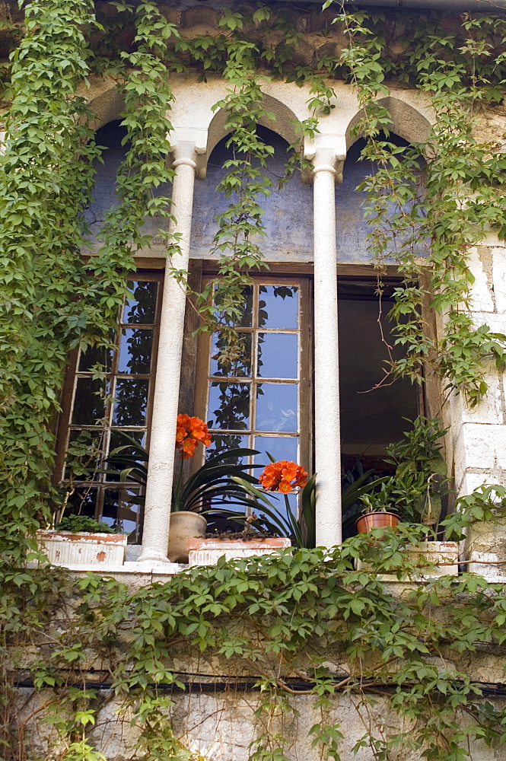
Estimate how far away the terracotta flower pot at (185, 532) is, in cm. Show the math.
Endpoints: (186, 511), (186, 563)
Real span ≈ 26.1 cm
Span in the image = 563 − 511 = 52 px
Focal length ≈ 1000 px
Distance = focal length × real span / span in the image = 1000 × 26.1 / 52 = 501.9 cm
